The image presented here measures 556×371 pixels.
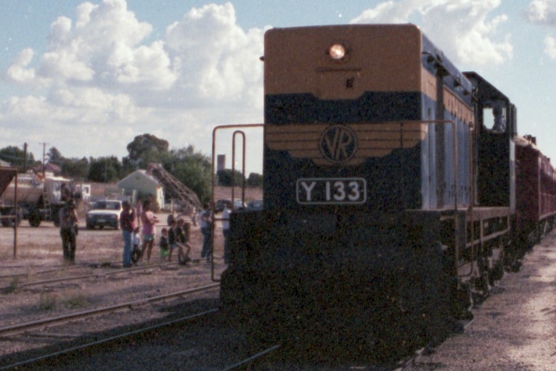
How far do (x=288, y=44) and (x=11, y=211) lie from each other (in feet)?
127

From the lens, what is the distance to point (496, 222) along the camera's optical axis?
14.0 meters

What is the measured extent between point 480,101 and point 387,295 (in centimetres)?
655

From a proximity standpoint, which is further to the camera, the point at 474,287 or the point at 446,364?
the point at 474,287

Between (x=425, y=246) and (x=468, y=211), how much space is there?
158 centimetres

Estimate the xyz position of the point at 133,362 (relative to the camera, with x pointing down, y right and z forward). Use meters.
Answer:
(1.71, -1.40, 8.92)

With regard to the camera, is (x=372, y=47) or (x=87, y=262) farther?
(x=87, y=262)

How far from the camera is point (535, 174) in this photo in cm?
2165

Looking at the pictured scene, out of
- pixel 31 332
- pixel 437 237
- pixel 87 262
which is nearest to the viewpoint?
pixel 437 237

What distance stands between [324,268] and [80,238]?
94.6 ft

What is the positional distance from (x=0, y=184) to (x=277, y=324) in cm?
1660

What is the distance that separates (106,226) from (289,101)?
38.1 metres

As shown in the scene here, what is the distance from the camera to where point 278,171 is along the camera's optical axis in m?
9.69

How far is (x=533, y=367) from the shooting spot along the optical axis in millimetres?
8733

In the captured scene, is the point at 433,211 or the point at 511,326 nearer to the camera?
the point at 433,211

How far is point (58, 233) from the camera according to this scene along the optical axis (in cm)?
3964

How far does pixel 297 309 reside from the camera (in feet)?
30.2

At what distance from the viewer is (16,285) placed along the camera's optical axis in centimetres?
1597

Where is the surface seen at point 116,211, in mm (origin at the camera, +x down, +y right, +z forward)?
(1326, -8430, 47857)

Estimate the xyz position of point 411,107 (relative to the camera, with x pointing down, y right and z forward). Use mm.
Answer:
(-830, 1413, 9444)

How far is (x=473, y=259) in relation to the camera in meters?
10.7

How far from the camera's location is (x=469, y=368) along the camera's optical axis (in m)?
8.55

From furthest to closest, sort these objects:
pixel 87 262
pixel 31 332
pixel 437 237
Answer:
pixel 87 262 → pixel 31 332 → pixel 437 237
